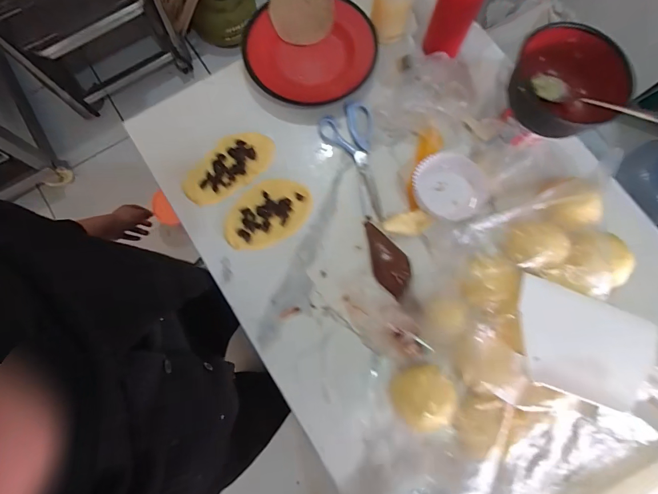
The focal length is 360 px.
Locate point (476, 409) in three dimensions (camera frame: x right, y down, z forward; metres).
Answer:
(0.181, 0.199, 0.445)

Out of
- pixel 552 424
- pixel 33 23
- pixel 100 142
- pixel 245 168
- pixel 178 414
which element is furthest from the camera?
pixel 100 142

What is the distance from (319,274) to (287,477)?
3.324 ft

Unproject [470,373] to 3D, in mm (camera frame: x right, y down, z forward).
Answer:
(175, 155, 448)

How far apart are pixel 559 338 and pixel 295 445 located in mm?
1070

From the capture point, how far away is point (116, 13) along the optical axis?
1.158m

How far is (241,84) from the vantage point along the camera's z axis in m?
0.605

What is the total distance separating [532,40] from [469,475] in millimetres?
530

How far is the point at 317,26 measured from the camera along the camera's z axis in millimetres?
607

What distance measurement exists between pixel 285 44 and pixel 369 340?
50.0 cm

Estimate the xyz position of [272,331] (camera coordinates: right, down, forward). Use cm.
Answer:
(-8.0, 11.8, 51.0)

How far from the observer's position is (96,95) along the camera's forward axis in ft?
4.762

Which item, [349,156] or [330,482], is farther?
[330,482]

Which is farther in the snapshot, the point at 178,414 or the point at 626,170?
the point at 626,170

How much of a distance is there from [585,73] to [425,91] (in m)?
0.207

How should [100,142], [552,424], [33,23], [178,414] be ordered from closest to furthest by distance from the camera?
[178,414]
[552,424]
[33,23]
[100,142]

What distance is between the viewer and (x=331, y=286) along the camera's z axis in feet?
1.738

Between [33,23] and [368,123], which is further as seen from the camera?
[33,23]

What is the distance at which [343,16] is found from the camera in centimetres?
59.8

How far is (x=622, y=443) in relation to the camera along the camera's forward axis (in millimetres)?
465

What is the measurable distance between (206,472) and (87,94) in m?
1.542

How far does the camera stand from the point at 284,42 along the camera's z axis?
613 mm

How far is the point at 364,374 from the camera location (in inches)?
19.47
